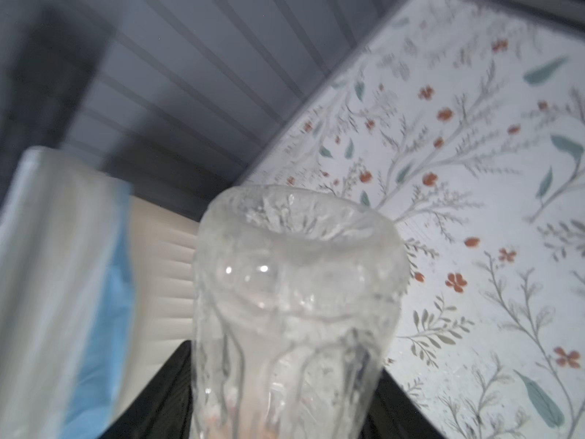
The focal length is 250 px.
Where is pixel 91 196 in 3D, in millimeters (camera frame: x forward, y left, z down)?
(181, 158, -17)

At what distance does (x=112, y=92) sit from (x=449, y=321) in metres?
0.484

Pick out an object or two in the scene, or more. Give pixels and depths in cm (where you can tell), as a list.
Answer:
- clear bottle (297, 304)
- bin (163, 266): 21.8 cm

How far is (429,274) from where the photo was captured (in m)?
0.264

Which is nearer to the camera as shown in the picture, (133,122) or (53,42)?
(53,42)

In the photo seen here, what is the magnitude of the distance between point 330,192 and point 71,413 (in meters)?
0.324

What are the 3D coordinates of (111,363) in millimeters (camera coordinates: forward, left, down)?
(160, 124, 92)

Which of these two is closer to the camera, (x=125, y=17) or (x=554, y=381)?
(x=554, y=381)

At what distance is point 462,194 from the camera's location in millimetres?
265

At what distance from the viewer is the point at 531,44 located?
26.3 centimetres

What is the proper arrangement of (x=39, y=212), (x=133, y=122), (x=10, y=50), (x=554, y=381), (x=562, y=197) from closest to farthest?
(x=39, y=212) < (x=554, y=381) < (x=562, y=197) < (x=10, y=50) < (x=133, y=122)

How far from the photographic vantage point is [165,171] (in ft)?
1.475

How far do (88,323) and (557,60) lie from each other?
442 millimetres

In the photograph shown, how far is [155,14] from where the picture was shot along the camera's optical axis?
11.28 inches

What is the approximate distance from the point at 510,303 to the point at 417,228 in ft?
0.308

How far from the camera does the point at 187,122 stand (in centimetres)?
39.9

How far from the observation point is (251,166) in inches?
19.60

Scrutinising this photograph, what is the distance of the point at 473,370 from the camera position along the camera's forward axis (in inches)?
9.00
